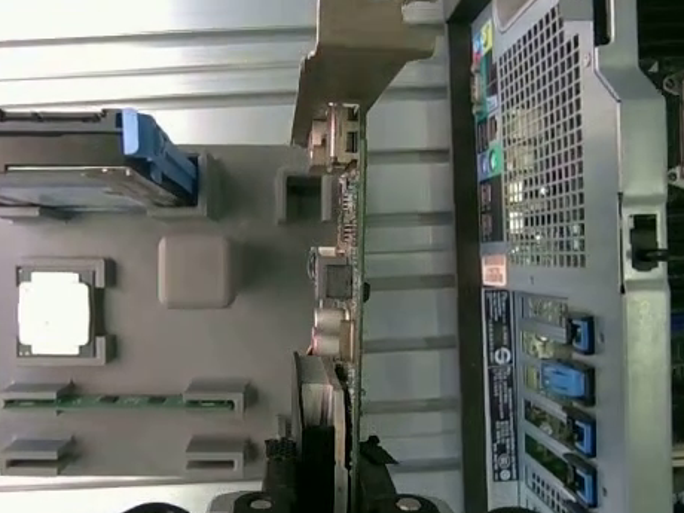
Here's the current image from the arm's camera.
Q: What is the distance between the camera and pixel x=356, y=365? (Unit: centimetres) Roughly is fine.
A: Roughly 14 centimetres.
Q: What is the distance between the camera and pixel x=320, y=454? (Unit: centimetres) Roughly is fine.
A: Roughly 13 centimetres.
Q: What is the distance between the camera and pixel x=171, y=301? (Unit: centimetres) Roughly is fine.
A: Roughly 22 centimetres.
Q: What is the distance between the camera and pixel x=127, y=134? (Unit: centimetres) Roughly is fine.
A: Roughly 20 centimetres.
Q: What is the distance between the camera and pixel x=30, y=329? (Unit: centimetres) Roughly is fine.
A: Roughly 34 centimetres.
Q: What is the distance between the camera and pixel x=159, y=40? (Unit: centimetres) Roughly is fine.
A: Roughly 37 centimetres.
